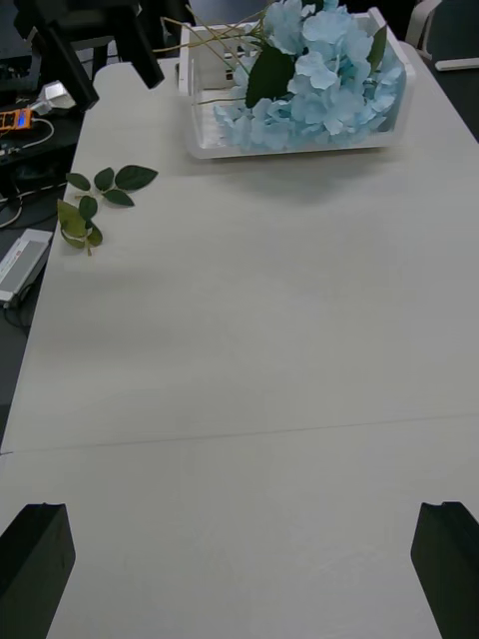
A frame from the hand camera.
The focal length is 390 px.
Give me the range from the camera to the blue flowers at x=315, y=86. Reply in plain English.
Answer:
The distance between the lens and the blue flowers at x=315, y=86 is 55.2 cm.
Give me the range from the camera to the surface at x=381, y=111. Reply in plain English.
Answer:
Judging by eye, the surface at x=381, y=111 is 61.5 cm from the camera.
How much distance separates the camera from the surface at x=330, y=199? Reply in plain English.
Answer:
Looking through the camera, the surface at x=330, y=199 is about 62.9 cm away.
Estimate how far from the lens the surface at x=150, y=91 is. Reply in plain English.
Answer:
From the viewpoint of this photo, the surface at x=150, y=91 is 83.6 cm away.
Distance of the surface at x=314, y=572 from the lens? Reply in plain English.
Answer:
Judging by eye, the surface at x=314, y=572 is 36.0 cm from the camera.
How far is the surface at x=79, y=357 from where the picture was taken? Reply in plain English.
Answer:
In this image, the depth of the surface at x=79, y=357 is roughly 49.3 cm.
How far back from the lens is the surface at x=106, y=244? Reply in plain English.
Answer:
From where the picture was taken, the surface at x=106, y=244 is about 59.8 cm away.
Determine the distance from the blue flowers at x=315, y=86 to the surface at x=314, y=572. Reply in plain English.
Answer:
distance from the blue flowers at x=315, y=86 to the surface at x=314, y=572 is roughly 60.0 cm
